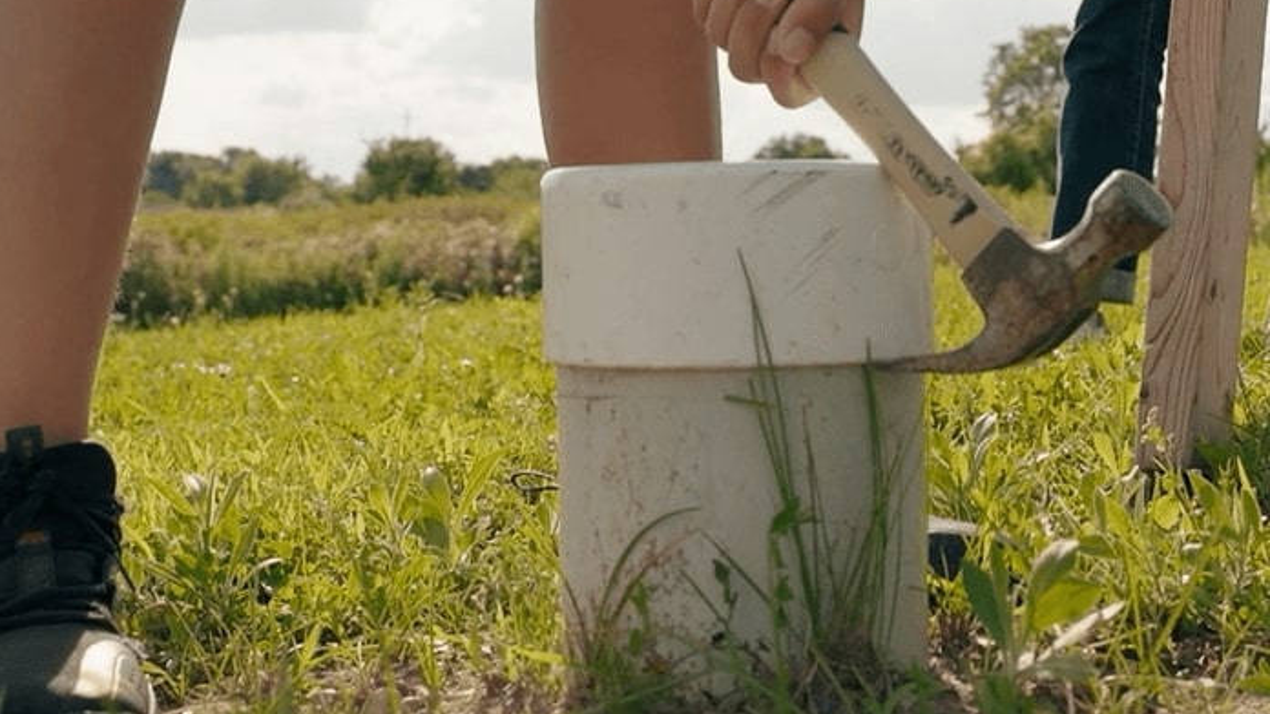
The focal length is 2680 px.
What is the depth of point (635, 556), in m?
1.21
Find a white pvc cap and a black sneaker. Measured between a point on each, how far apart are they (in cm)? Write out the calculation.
White pvc cap: pixel (701, 249), depth ≈ 117.9 cm
Black sneaker: pixel (22, 609), depth ≈ 129.5 cm
Difference in the image plane ≈ 36.3 cm
Depth difference = 129.5 - 117.9 = 11.6 cm
Total distance = √(difference in the image plane² + depth difference²) = √(36.3² + 11.6²) = 38.1 cm
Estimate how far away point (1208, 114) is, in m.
1.56
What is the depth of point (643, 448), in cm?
120.6
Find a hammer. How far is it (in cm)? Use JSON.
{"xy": [960, 203], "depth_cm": 119.8}
